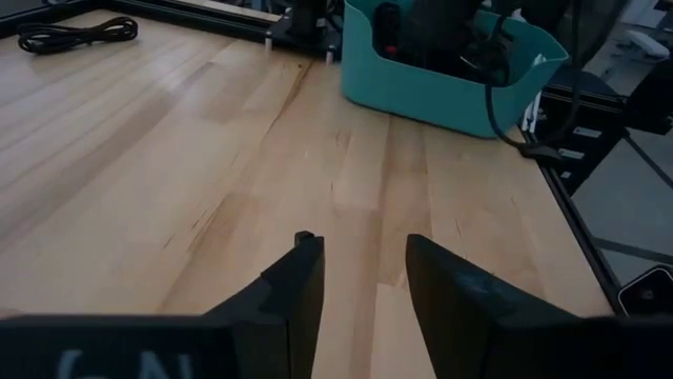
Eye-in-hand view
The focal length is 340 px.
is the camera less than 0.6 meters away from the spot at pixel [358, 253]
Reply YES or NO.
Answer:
YES
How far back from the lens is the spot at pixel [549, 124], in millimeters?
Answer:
626 millimeters
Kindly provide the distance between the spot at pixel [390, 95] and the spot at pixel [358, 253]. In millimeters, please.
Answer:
251 millimeters
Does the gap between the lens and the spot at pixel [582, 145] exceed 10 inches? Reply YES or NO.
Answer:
YES
